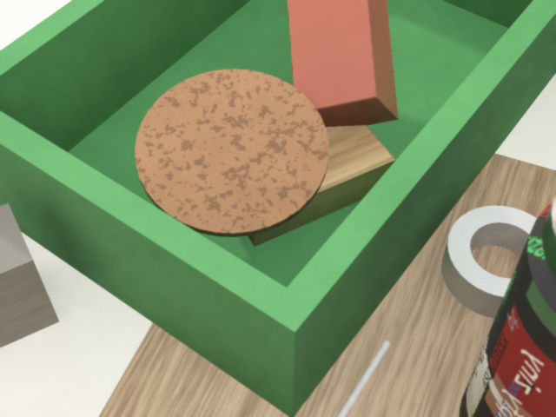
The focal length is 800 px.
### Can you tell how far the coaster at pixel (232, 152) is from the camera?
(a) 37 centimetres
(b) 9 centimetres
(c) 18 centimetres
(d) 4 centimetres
a

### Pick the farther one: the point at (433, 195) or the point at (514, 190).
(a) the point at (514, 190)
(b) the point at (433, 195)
a

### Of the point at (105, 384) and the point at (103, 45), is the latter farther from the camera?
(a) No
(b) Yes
b

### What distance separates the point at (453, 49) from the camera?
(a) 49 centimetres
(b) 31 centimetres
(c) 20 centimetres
a

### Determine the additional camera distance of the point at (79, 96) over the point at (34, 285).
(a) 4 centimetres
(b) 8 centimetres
b

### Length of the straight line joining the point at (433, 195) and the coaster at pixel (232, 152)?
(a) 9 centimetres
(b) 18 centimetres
a

